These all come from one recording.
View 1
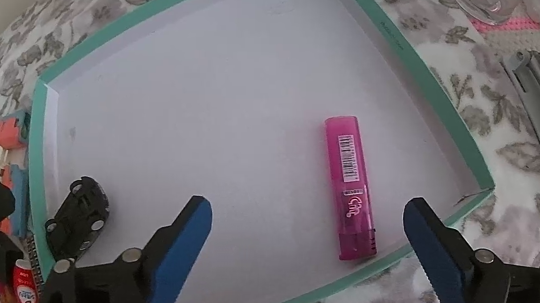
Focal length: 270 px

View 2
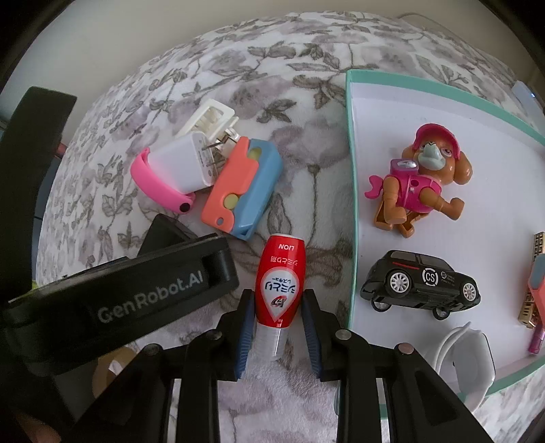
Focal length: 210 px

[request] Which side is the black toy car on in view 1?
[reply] Left
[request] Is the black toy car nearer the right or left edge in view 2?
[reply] Right
